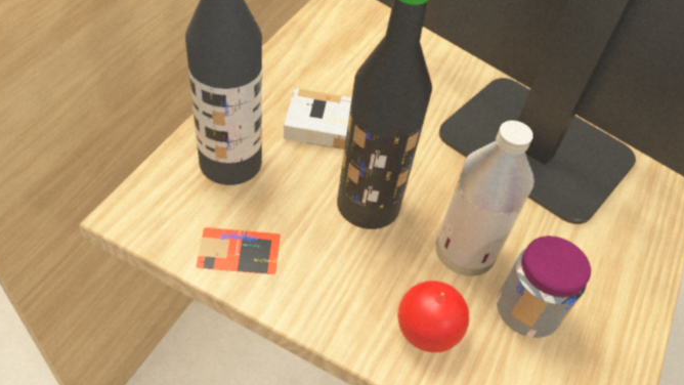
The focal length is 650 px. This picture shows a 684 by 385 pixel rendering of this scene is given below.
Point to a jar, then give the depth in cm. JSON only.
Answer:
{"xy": [543, 286], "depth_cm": 61.2}

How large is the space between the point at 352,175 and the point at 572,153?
325 millimetres

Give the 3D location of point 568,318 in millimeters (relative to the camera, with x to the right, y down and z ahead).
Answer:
(242, 135, 698)

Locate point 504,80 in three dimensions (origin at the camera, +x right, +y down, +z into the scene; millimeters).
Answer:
(228, -158, 926)

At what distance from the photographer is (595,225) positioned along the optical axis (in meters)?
0.78

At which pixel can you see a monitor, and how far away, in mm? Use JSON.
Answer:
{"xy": [622, 61], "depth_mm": 710}

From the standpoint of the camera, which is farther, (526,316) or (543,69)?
(543,69)

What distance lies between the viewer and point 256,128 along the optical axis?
2.376 ft

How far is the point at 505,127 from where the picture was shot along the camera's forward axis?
0.60 m

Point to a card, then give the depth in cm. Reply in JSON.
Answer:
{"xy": [239, 251], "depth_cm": 71.0}

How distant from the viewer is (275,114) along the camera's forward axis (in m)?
0.85

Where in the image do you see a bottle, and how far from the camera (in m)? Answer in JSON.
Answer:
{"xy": [486, 202], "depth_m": 0.625}

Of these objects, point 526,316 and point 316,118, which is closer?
point 526,316

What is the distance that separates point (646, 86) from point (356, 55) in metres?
0.40

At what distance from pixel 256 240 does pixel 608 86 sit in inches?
16.89

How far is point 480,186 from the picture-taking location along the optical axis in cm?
62.2

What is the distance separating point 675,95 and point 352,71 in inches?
16.23

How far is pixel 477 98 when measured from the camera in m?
0.90

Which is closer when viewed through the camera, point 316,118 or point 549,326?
point 549,326

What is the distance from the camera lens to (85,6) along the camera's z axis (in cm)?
88.6

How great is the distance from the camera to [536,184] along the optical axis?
2.637 feet
